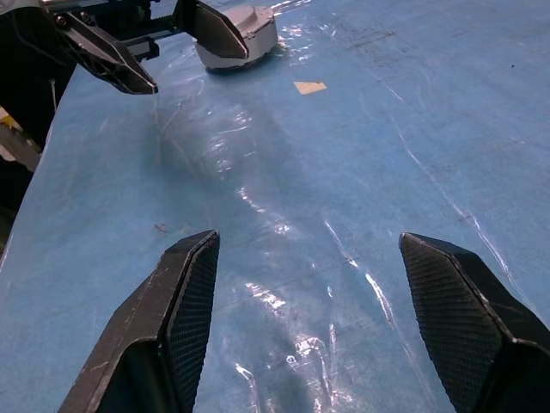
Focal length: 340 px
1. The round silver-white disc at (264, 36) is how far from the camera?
34.8 cm or so.
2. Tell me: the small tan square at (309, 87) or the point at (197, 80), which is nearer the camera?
The small tan square at (309, 87) is closer.
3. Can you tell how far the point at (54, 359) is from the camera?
Approximately 19.2 cm.
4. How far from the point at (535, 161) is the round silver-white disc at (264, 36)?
About 26.7 cm apart.
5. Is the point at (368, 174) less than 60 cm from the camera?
Yes
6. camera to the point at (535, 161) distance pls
That's 21.3 cm.
